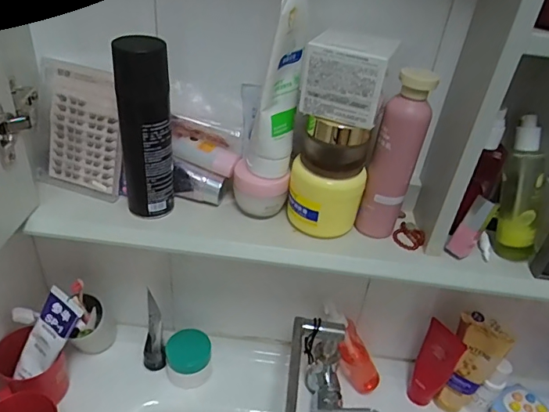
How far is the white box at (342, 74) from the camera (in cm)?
44.2
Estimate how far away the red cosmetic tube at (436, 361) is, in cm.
68.6
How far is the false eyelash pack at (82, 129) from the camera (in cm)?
52.0
